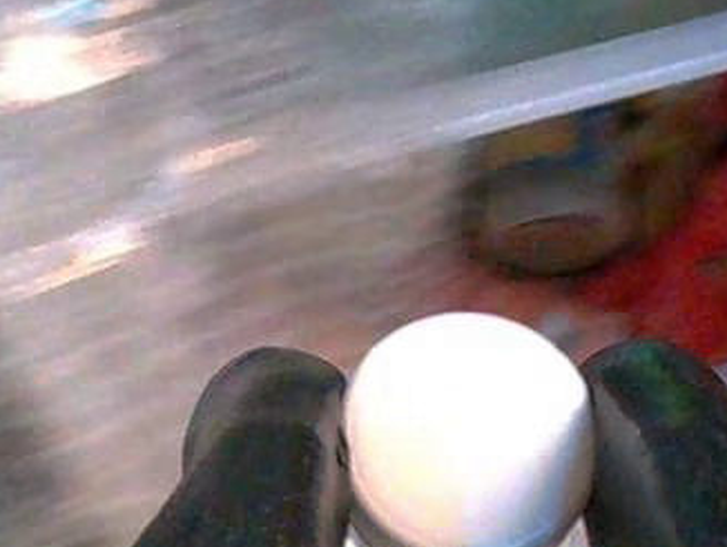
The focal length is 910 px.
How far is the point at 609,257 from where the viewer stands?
0.488m

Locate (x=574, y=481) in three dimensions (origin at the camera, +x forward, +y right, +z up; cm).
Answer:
(8.6, 2.0, -2.0)

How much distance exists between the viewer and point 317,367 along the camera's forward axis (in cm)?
9.5

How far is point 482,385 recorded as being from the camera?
0.294 feet

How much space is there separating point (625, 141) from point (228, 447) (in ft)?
1.368

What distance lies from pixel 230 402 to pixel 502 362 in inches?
1.07

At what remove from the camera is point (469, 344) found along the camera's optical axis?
9.3 cm

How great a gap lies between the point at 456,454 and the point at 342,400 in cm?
1.3

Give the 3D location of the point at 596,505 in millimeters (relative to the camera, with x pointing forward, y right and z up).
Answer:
(87, 23, -23)

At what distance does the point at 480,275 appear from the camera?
478 millimetres

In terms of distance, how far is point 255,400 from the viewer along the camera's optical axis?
0.085 metres

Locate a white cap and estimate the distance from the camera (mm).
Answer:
(467, 449), 86 mm

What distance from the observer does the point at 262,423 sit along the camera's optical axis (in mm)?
81

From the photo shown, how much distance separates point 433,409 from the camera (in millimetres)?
88

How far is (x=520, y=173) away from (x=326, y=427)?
1.281 feet
